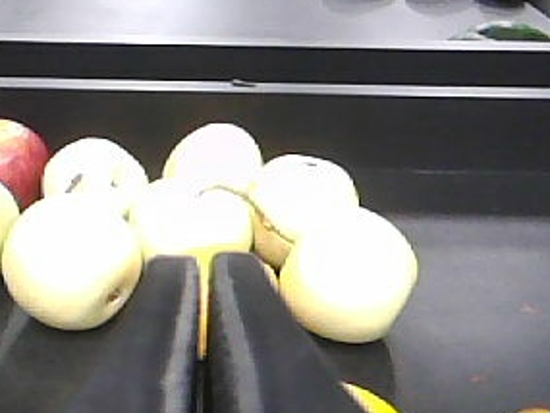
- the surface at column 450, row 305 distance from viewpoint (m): 0.658
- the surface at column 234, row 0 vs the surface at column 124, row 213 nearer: surface at column 124, row 213
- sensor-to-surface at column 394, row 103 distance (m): 0.813
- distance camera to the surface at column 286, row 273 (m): 0.605
